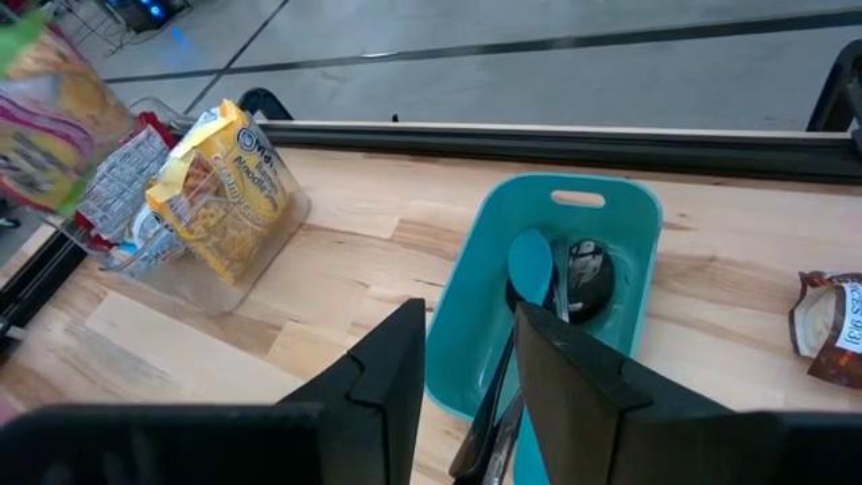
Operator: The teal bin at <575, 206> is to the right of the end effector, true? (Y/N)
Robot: Y
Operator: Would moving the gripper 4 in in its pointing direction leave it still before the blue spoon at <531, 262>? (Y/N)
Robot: Y
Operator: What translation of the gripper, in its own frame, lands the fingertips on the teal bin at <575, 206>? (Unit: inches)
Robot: 3.2 in right; 0.8 in down; 7.0 in forward
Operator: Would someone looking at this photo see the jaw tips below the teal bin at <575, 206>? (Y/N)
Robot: Y
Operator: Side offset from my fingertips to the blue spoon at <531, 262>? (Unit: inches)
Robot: 2.2 in right
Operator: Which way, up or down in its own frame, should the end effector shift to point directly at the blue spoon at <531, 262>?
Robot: down
